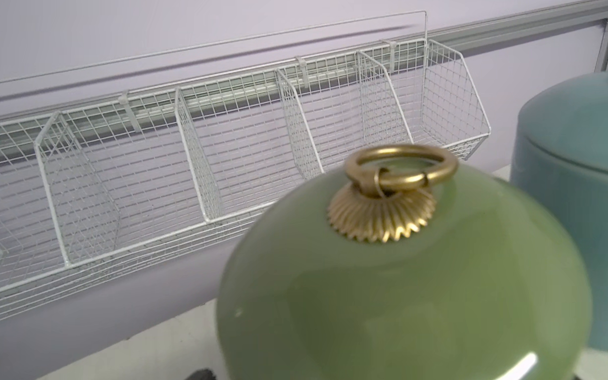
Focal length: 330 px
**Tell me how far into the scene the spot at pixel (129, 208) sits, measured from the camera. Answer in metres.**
About 0.475 meters

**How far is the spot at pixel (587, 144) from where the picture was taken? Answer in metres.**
About 0.084 meters

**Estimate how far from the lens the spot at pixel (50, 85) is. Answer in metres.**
About 0.398 meters

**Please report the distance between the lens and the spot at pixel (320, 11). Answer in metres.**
About 0.423 meters

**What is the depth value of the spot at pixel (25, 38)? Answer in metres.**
About 0.382 meters

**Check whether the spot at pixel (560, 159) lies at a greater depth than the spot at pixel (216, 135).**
No

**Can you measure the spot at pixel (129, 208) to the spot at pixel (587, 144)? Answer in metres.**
About 0.490 meters

